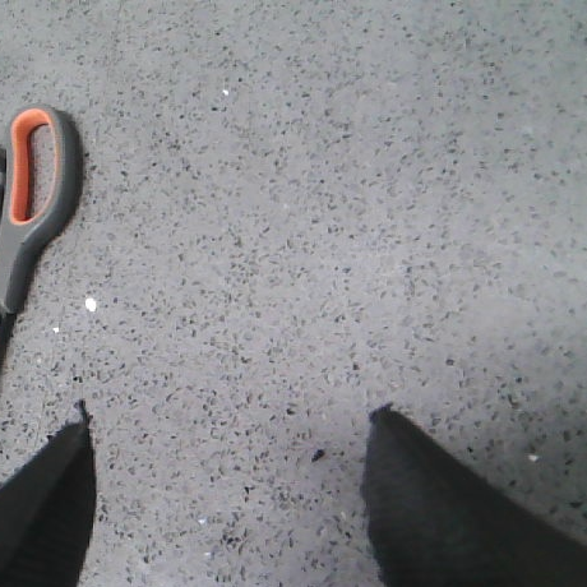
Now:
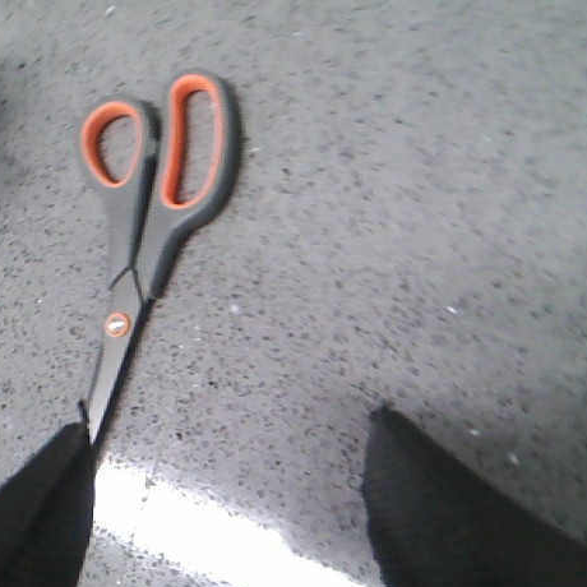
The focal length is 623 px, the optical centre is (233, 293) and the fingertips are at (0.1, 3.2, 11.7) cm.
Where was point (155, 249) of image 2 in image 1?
[7, 265]
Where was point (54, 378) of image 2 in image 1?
out of view
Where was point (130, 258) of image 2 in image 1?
out of view
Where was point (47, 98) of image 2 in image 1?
out of view
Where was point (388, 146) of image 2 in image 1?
[209, 131]
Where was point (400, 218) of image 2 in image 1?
[226, 188]
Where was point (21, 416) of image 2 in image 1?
out of view
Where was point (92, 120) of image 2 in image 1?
out of view
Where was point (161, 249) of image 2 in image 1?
[13, 263]
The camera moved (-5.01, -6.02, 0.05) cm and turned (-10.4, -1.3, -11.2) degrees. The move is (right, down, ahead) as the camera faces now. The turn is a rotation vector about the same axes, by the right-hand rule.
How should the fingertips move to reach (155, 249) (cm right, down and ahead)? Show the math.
Same point in image 1: (7, 265)
Lens distortion: small
With the camera's turn undone = (7, 265) rotated by (10.4, 1.3, 11.2) degrees = (37, 107)
Parallax in y = 107 - 249 = -142 px
Pixels from centre = 107 - 293 = -186 px
Depth = (focal length * move down - pixels from centre * move ahead) / parallax = (623 * (-6.02) - (-186) * 0.05) / (-142) = (-3750.46 - (-9.3)) / (-142) = -3741.16 / (-142) = 26.3 cm
Right of the camera = (x - centre x) * depth / focal length = (155 - 233) * 26.3 / 623 = -3.3 cm
Down from the camera = (y - centre y) * depth / focal length = (249 - 293) * 26.3 / 623 = -1.9 cm
Offset = (right, down, depth) - fingertips = (-3.3, -1.9, 26.3) - (0.1, 3.2, 11.7) = (-3.4, -5.1, 14.6) cm
Between the fingers? no
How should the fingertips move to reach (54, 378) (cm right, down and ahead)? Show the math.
Same point in image 1: out of view, so can't triangulate
Estimated depth: about 27.6 cm
Right of the camera = (x - centre x) * depth / focal length = (54 - 233) * 27.6 / 623 = -7.9 cm
Down from the camera = (y - centre y) * depth / focal length = (378 - 293) * 27.6 / 623 = 3.8 cm
Offset = (right, down, depth) - fingertips = (-7.9, 3.8, 27.6) - (0.1, 3.2, 11.7) = (-8.0, 0.6, 15.9) cm
Between the fingers? no
